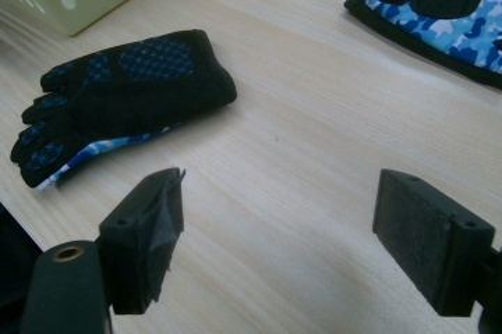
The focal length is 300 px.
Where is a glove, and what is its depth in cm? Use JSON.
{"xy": [138, 86], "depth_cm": 16.2}
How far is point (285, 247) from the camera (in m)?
0.13
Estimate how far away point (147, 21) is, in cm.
22.3
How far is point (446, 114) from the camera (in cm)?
15.7
